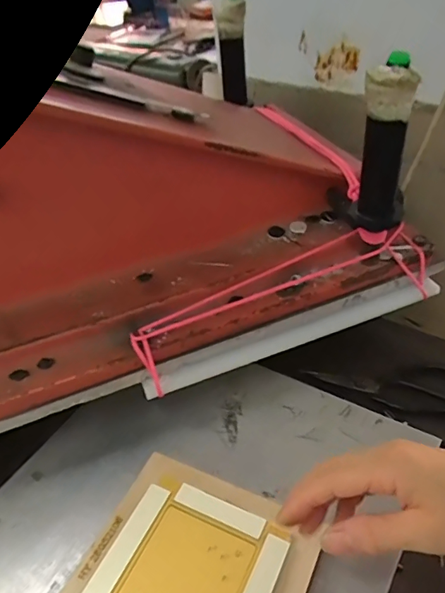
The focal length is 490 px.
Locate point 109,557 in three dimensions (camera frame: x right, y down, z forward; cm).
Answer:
(-8.4, 19.5, 35.9)

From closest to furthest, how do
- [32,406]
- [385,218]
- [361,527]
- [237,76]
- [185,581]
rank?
[361,527]
[185,581]
[32,406]
[385,218]
[237,76]

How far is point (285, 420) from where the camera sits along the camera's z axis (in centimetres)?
46.2

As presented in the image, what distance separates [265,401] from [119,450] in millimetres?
147

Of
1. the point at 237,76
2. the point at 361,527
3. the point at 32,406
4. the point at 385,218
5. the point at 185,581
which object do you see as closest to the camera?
the point at 361,527

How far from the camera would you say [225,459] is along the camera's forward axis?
17.15 inches

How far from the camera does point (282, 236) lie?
19.52 inches

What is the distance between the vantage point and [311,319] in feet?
1.534

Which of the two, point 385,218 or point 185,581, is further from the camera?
point 385,218

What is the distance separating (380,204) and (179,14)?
2173 mm

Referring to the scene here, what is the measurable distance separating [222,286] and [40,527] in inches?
10.12

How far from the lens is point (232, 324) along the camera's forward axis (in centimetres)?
43.9

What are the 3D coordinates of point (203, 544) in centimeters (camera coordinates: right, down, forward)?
(-1.4, 18.4, 35.6)

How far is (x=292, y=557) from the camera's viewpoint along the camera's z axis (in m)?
0.349

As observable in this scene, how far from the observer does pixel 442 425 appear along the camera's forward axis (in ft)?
1.569

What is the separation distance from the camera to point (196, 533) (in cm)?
36.2

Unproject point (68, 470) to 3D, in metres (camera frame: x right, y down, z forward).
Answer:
(-0.138, 0.157, 0.436)

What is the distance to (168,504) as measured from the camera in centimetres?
38.1

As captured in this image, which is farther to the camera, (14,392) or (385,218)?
(385,218)

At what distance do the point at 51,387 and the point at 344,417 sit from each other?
0.264m

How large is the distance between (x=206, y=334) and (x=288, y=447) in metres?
0.128

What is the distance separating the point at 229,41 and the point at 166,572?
584 millimetres
